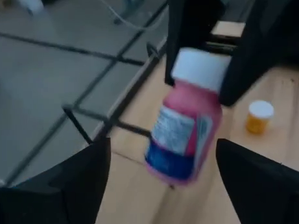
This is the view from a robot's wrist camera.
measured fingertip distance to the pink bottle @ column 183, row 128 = 1.5 cm
